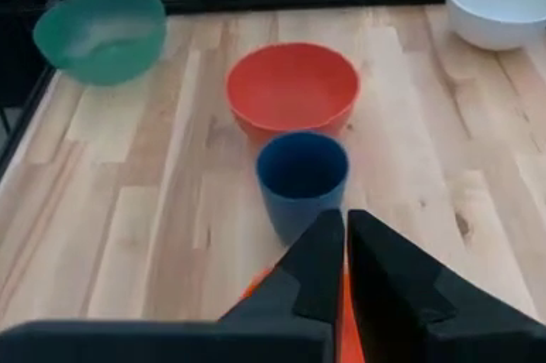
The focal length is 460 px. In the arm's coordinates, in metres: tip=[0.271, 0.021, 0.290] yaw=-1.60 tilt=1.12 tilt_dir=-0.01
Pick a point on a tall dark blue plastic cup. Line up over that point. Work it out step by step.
Tall dark blue plastic cup: at (301, 163)
Where the gripper would land: below the picture
Offset right in the picture ≈ -0.017 m
Offset up in the picture ≈ 0.222 m
Picture right, in the arm's axes = (cos(yaw), sin(yaw)) = (cos(-1.60), sin(-1.60)) = (-0.029, -1.000)
Picture up, in the arm's axes = (-sin(yaw), cos(yaw)) = (1.000, -0.029)
Move = offset right * picture right + offset up * picture up = -0.017 * (-0.029, -1.000) + 0.222 * (1.000, -0.029) = (0.222, 0.011) m
New position = tip + move = (0.271, 0.021) + (0.222, 0.011) = (0.493, 0.032) m
Distance to move = sqrt(0.222^2 + 0.011^2) = 0.222 m
Lined up to begin with (within 0.02 m)? 0.222 >= 0.02, so no
